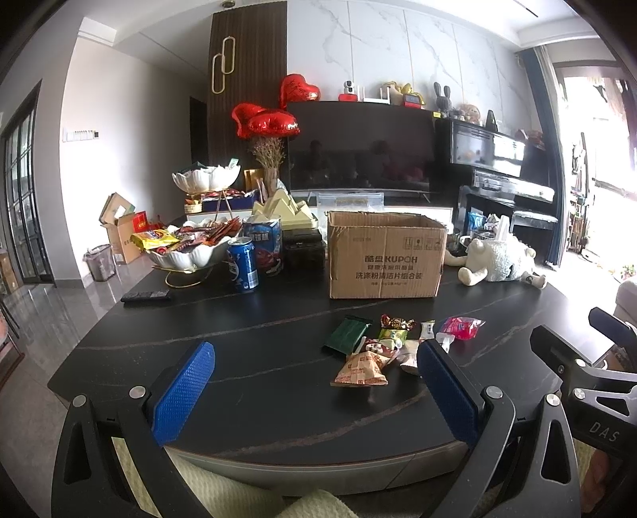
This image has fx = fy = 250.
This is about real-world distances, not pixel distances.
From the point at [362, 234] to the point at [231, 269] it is 11 inches.
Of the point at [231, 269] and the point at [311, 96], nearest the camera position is the point at [231, 269].
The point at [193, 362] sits 3 inches from the camera.
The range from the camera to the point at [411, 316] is 17 inches.
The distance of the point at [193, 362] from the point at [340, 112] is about 75 inches.
